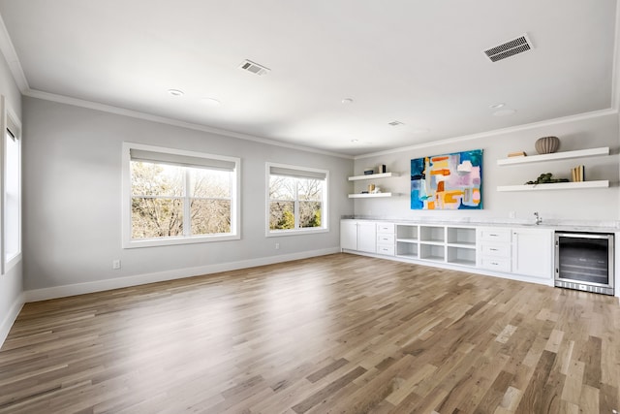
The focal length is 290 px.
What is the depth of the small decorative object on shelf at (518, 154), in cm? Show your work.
Endpoints: (507, 155), (526, 153)
True size ≈ 32.4 cm
Size in pixels = √((526 - 507)² + (155 - 153)²) = 19 px
Depth = focal length · true size / size in pixels = 290 · 32.4 / 19 = 494.5 cm
